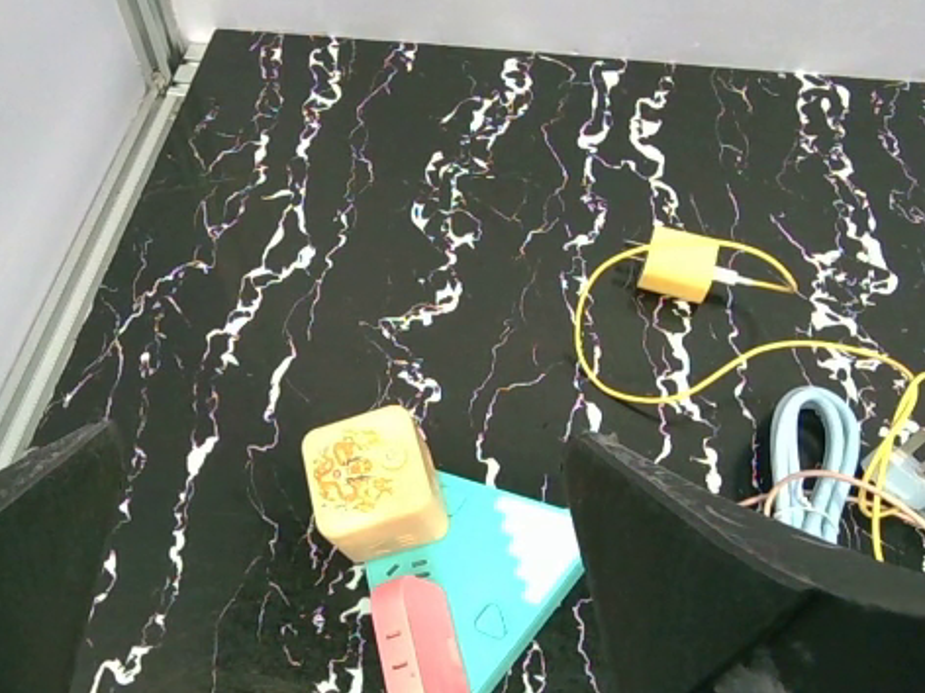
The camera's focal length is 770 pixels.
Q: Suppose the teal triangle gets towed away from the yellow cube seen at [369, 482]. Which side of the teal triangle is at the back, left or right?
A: left
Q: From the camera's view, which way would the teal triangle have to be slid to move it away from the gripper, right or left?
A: right
